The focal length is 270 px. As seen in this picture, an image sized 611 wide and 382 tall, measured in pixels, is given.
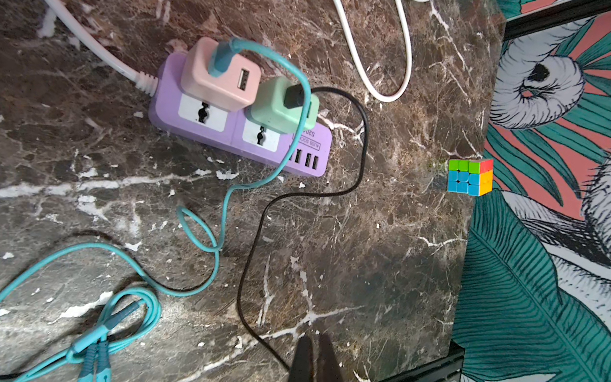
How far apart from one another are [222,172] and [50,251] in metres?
0.124

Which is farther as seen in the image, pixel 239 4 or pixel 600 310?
pixel 600 310

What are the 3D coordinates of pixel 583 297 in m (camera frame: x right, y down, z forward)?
(0.510, 0.184, 0.471)

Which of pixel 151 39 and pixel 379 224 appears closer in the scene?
pixel 151 39

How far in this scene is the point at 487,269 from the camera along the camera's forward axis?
1.960ft

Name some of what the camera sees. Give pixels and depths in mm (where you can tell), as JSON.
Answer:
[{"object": "purple power strip", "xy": [203, 130], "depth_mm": 204}, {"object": "pink adapter", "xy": [224, 75]}, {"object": "green adapter", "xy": [284, 103], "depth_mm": 187}, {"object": "thin black cable", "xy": [364, 150]}, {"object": "teal cable", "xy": [88, 339]}]

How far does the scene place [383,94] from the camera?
36.7 cm

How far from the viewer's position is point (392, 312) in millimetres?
422

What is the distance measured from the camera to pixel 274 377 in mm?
296

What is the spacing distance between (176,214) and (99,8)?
0.467 ft

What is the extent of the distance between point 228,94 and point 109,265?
148 mm

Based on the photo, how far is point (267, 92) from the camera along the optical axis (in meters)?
0.191

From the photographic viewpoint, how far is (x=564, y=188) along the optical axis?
1.708 ft

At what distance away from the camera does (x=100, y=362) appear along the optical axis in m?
0.190

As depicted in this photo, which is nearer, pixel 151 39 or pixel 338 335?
pixel 151 39

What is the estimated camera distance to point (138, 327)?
8.45 inches

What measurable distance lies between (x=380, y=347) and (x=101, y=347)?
36.3 cm

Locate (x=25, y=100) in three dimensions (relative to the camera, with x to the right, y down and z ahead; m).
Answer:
(-0.171, -0.051, 0.170)
